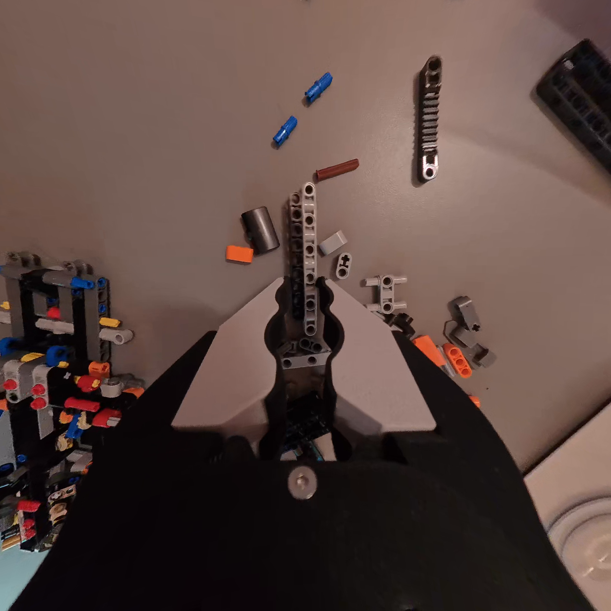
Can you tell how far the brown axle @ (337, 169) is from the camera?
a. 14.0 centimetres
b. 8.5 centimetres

a

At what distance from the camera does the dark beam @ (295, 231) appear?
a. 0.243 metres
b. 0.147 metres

b

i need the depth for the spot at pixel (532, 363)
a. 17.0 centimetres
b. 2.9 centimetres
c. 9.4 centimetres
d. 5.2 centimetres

a

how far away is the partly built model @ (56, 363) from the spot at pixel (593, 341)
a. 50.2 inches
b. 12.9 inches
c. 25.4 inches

b

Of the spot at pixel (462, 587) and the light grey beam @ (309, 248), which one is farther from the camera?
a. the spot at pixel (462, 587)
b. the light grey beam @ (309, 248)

b

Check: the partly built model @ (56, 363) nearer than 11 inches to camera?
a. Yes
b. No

a

